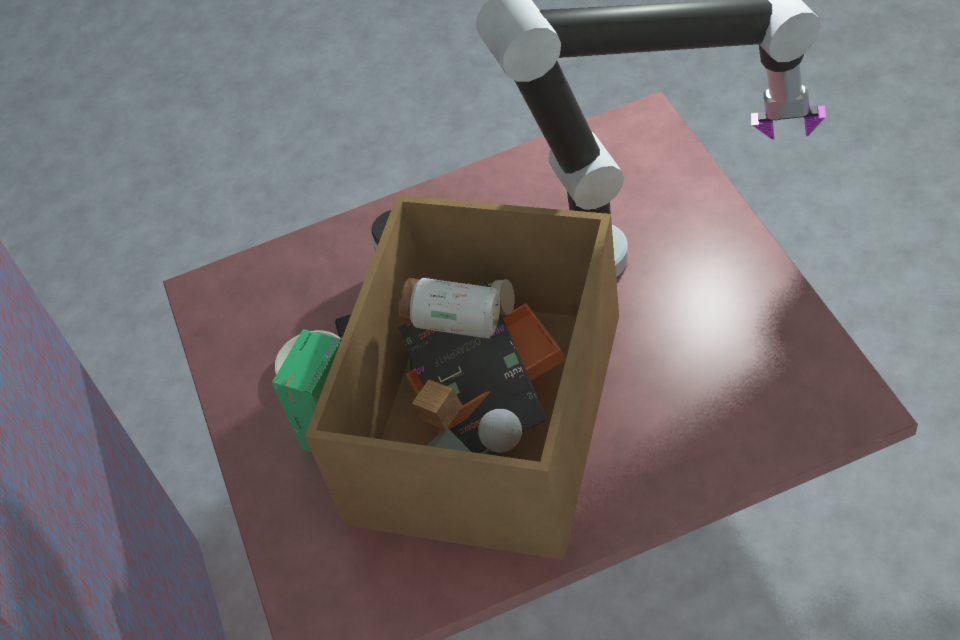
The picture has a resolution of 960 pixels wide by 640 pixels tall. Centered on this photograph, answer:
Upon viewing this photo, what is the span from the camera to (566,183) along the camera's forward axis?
173.4 centimetres

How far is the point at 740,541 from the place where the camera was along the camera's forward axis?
2.408 metres

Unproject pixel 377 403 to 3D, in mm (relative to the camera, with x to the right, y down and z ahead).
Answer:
(-141, 115, 1722)

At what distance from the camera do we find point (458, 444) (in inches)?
63.24

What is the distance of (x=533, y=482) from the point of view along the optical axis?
1462 millimetres

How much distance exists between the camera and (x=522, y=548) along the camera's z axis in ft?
5.270

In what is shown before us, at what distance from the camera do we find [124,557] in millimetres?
1823

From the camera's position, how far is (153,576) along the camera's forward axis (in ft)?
6.484

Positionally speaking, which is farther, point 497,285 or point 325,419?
point 497,285

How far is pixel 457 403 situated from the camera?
5.317ft

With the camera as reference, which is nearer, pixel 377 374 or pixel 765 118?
pixel 377 374

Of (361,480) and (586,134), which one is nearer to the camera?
(361,480)

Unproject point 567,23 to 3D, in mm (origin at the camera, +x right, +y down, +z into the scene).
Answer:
(107, -361, 1529)

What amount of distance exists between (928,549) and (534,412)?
1080 mm

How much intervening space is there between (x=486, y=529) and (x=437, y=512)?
0.066 meters

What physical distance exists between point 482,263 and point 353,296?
0.242 m

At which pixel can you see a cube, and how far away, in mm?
(437, 404), 1594 mm

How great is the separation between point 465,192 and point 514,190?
8.0 cm
